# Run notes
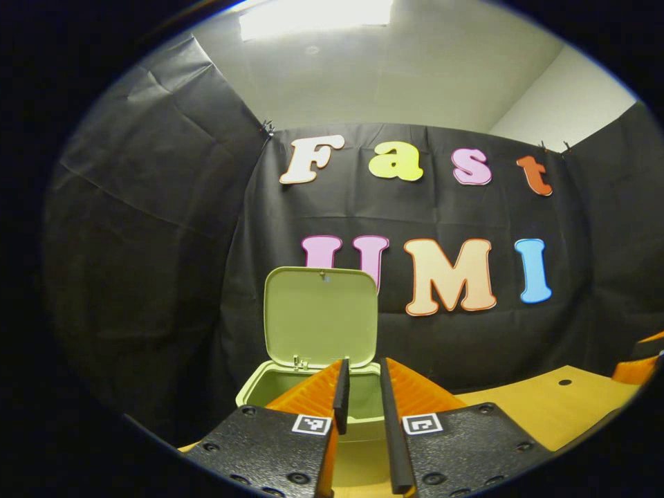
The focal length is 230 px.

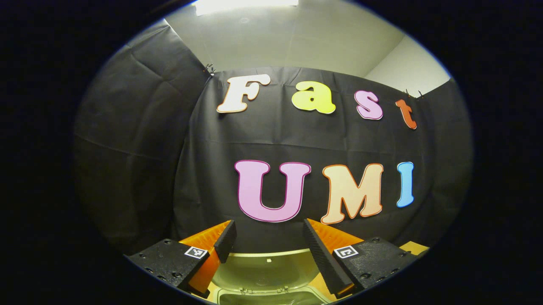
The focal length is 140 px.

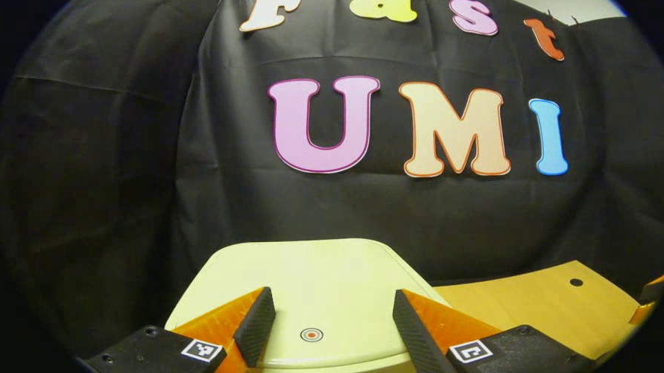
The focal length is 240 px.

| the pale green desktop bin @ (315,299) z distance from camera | 16.5 centimetres |
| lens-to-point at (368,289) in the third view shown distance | 17.6 centimetres |
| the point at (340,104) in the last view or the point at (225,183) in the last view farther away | the point at (225,183) in the last view |
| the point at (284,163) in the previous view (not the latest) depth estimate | 53.2 centimetres |
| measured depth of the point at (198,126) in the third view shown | 67.8 centimetres |
